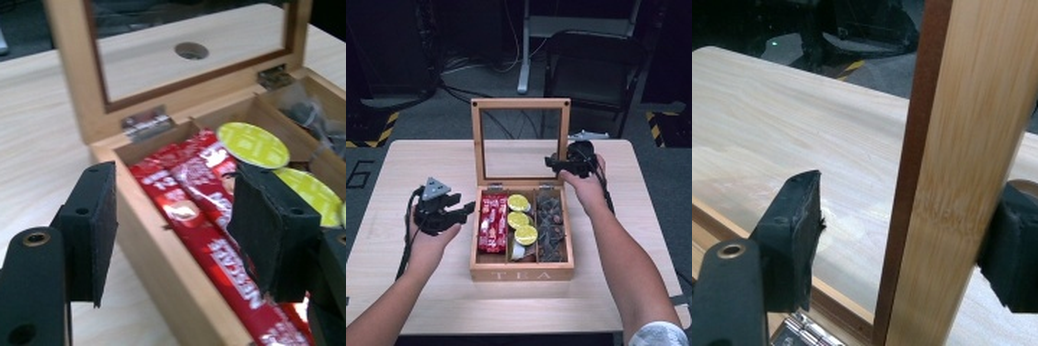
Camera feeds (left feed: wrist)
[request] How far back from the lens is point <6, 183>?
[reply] Looks like 26.8 centimeters.
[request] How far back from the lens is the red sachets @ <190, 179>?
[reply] Looks like 19.8 centimeters.
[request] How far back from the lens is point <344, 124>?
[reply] Looks like 28.0 centimeters.
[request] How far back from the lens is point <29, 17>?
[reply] Looks like 176.2 centimeters.
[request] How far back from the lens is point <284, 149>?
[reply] Looks like 23.4 centimeters.
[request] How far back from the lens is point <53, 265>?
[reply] Looks like 6.1 centimeters.
